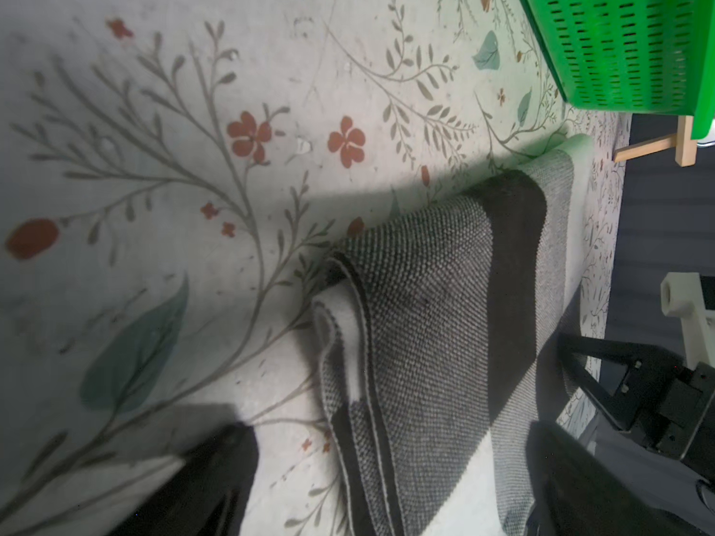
From the fingertips, the distance to the basket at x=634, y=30 comes to 24.2cm.
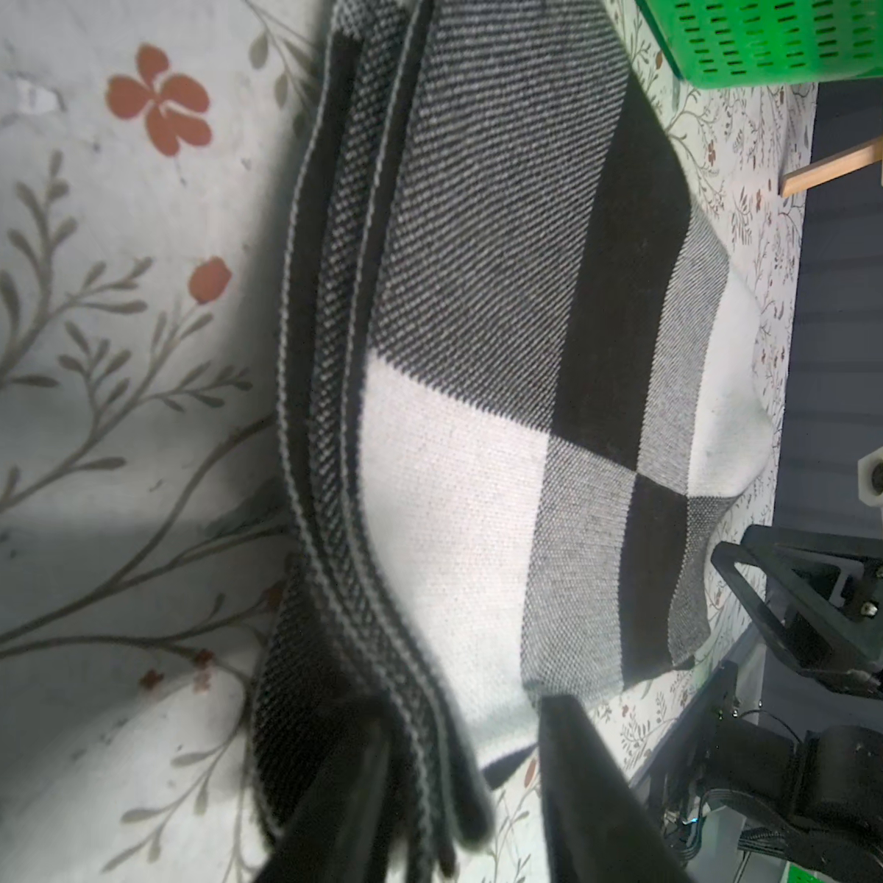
From the fingertips, the distance to the basket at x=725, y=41 comes to 27.0cm.
